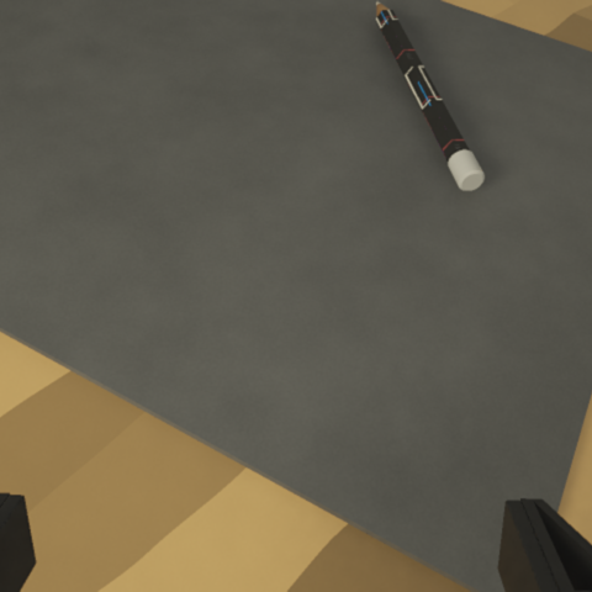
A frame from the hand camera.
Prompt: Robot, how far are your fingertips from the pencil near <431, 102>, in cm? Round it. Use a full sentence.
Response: The pencil near <431, 102> sits 22 centimetres from the gripper's fingertips.

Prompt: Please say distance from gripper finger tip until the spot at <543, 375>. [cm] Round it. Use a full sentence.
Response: Measured at the fingertips, my distance to the spot at <543, 375> is 13 centimetres.

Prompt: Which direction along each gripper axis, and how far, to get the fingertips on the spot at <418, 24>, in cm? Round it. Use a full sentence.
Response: The three-part move needed to put the fingertips on the spot at <418, 24> is 5 centimetres right, 8 centimetres up and 28 centimetres forward.

